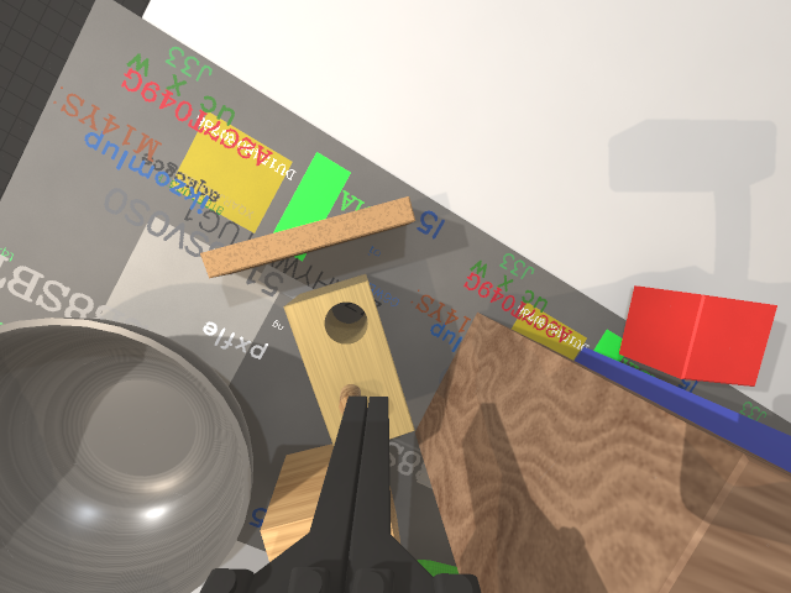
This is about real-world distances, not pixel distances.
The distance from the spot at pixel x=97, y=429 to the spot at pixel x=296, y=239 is 16.5 cm.
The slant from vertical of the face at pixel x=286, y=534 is 90°.
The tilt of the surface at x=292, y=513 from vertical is 0°.
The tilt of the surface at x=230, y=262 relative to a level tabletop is 0°.
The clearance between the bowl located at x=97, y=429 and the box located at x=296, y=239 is 3.3 cm.
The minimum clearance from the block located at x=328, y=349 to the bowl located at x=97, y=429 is 3.6 cm.
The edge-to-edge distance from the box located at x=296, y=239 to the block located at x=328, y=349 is 2.1 cm.
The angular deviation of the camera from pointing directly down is 10°.
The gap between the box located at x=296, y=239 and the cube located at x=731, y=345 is 15.6 cm.
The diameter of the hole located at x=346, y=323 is 2.1 cm.
